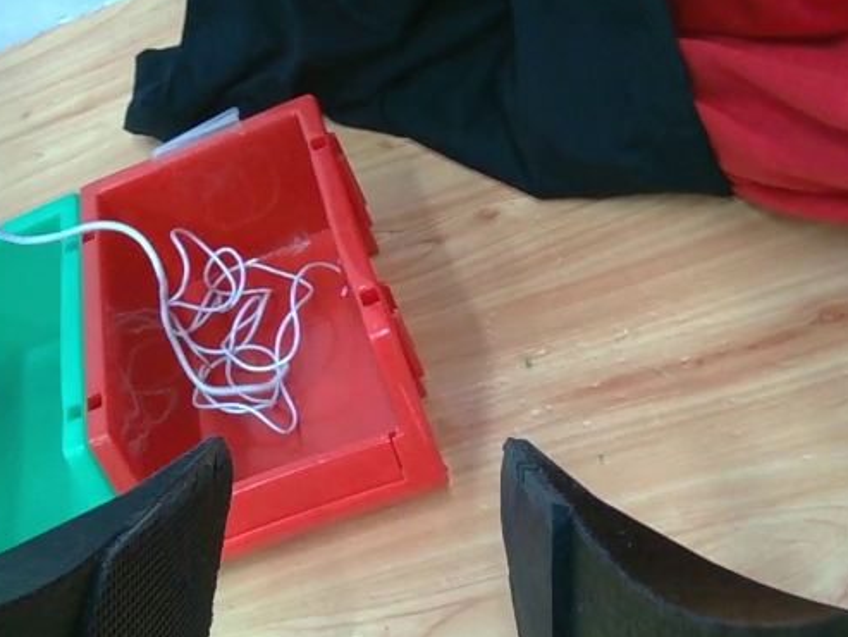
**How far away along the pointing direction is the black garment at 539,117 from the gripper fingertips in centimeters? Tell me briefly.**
22.1 cm or so.

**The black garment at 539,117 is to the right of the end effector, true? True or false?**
True

